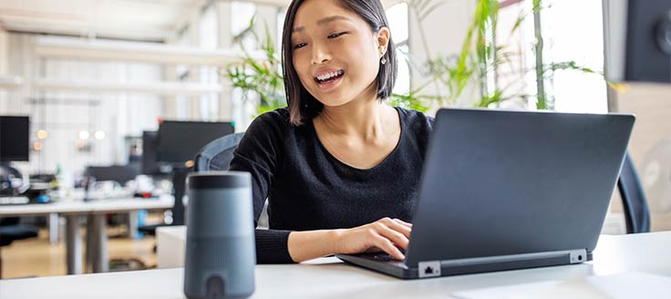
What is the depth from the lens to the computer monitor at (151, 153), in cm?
494.5
